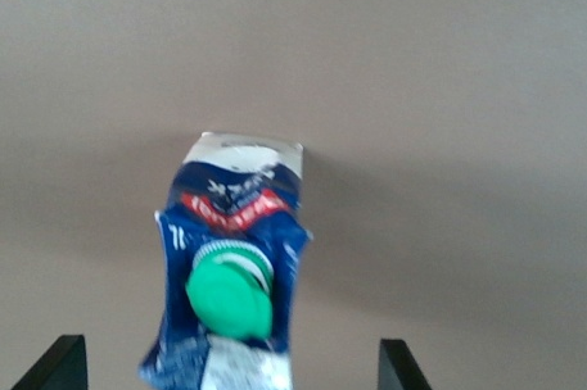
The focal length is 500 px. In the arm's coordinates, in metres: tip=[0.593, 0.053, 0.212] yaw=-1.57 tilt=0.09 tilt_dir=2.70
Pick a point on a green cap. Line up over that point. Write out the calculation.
Green cap: pixel (231, 277)
Going straight down, the gripper lands at: (242, 324)
Error right in the image ≈ -0.003 m
Error up in the image ≈ 0.019 m
Image right, in the arm's axes = (cos(yaw), sin(yaw)) = (cos(-1.57), sin(-1.57)) = (0.001, -1.000)
Image up, in the arm's axes = (-sin(yaw), cos(yaw)) = (1.000, 0.001)
Move = error right * image right + error up * image up = -0.003 * (0.001, -1.000) + 0.019 * (1.000, 0.001) = (0.019, 0.003) m
New position = tip + move = (0.593, 0.053) + (0.019, 0.003) = (0.612, 0.056) m
Length of the move = sqrt(0.019^2 + 0.003^2) = 0.019 m
Already lined up (within 0.02 m)? 0.019 < 0.02, so yes
